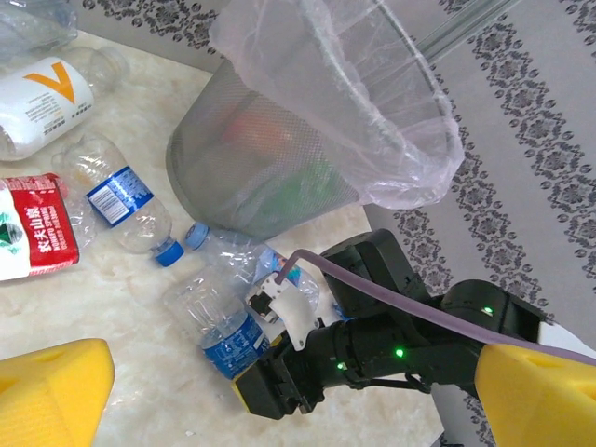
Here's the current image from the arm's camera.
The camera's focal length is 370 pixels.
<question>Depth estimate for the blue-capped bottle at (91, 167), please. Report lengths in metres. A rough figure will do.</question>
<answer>0.35</answer>
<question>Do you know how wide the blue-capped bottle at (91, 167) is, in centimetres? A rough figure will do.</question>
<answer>5</answer>
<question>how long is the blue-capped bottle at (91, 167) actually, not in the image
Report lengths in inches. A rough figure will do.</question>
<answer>6</answer>
